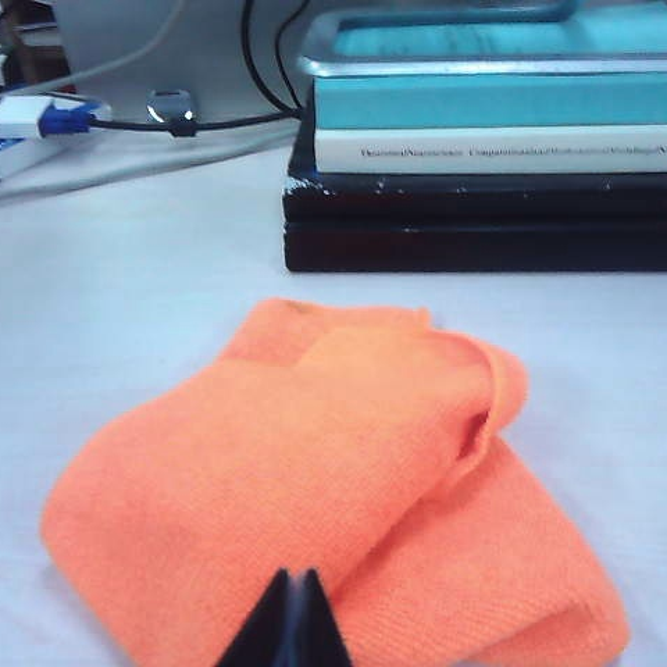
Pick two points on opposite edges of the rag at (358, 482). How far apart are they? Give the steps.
Physical size ≈ 17.1 cm
Opposite edges: (57, 482), (538, 482)
Size in pixels = 538 − 57 = 481 px
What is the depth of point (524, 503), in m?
0.23
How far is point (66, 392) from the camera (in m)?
0.30
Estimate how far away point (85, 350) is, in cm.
32.8
